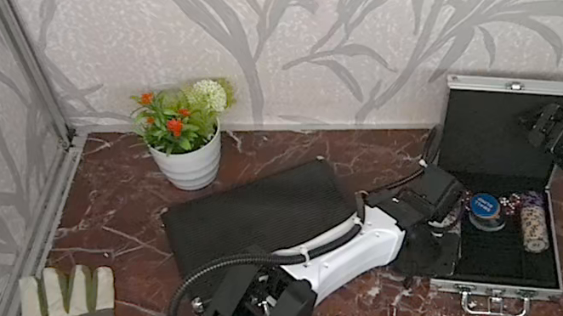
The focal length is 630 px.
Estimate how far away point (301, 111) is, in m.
1.245
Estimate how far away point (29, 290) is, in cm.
98.9
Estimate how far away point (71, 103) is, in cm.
121.8
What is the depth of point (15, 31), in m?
1.053
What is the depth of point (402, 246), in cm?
75.8
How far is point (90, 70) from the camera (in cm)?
115.5
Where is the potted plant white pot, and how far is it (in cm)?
(180, 126), 102.3 cm
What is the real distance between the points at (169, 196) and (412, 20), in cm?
53.4
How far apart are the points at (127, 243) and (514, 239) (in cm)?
65.3
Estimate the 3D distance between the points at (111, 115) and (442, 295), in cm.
73.3
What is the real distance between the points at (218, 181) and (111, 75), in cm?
28.5
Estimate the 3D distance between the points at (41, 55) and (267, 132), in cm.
42.6
